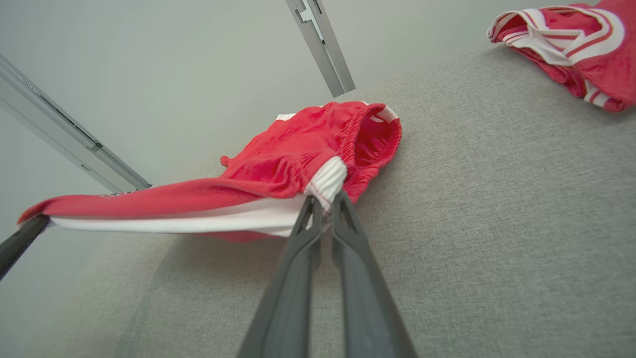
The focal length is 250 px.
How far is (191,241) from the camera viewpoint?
0.312m

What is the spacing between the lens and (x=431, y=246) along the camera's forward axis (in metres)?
0.169

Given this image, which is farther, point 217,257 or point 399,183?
point 217,257

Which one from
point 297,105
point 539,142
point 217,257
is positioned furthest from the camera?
point 297,105

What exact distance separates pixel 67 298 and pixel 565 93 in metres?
0.727

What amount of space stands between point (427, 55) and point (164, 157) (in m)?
1.047

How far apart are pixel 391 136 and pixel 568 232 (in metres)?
0.141

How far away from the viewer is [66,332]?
0.332m

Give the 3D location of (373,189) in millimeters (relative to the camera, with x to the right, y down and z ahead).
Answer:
(53, 10, 225)

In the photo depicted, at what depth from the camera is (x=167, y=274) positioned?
29.3 centimetres

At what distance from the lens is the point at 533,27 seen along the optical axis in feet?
0.742

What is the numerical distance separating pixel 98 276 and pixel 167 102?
647mm

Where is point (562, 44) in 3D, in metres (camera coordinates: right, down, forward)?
(0.217, -0.118, 0.202)

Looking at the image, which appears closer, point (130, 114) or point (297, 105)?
point (297, 105)

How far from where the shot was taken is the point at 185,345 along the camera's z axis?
8.50 inches

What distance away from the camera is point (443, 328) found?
0.138m

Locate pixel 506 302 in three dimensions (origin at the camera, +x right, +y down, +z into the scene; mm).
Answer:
(105, 69, 131)

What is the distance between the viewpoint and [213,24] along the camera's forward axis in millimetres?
663

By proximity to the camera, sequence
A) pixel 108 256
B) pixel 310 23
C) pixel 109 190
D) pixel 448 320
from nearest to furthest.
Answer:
pixel 448 320, pixel 108 256, pixel 310 23, pixel 109 190

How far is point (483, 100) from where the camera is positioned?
0.788ft

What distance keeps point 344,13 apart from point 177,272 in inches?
25.62

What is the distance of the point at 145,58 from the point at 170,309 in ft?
2.656

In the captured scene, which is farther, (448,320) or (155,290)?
(155,290)
